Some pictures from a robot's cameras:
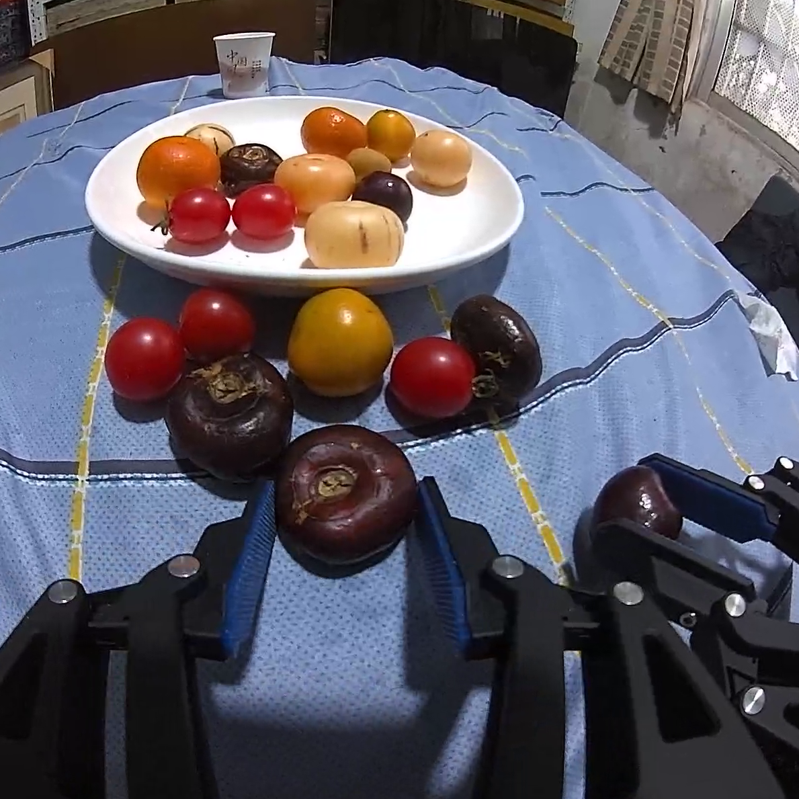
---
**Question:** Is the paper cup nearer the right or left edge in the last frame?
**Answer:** Left.

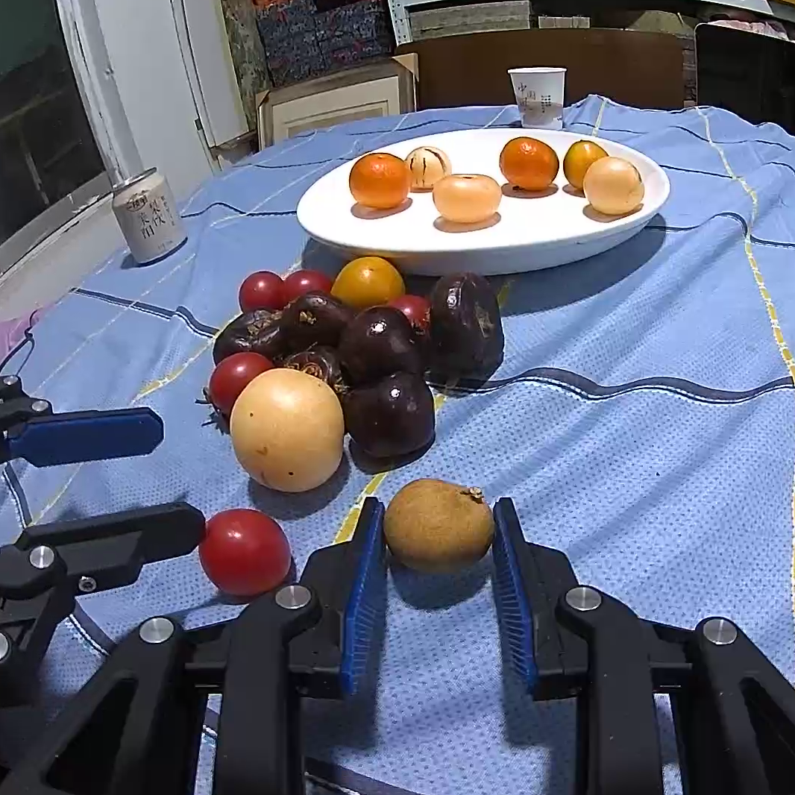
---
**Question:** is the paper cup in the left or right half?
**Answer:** Right.

